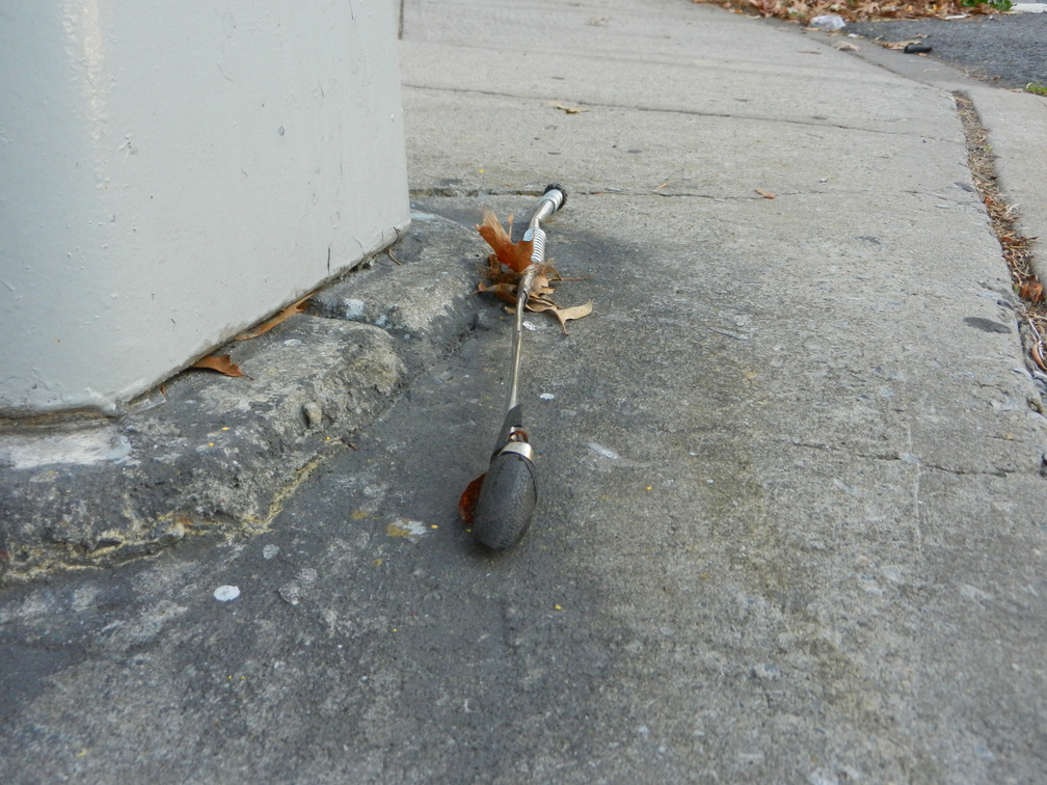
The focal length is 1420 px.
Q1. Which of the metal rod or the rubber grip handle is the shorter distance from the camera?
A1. The rubber grip handle

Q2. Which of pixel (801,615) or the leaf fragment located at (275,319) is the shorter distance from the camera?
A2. Pixel (801,615)

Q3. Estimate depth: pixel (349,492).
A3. 81.5 centimeters

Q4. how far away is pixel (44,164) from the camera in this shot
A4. 74.5 centimeters

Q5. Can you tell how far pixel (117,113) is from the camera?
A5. 76.2 centimeters

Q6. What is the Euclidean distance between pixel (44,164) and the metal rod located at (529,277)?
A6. 35.0 centimeters

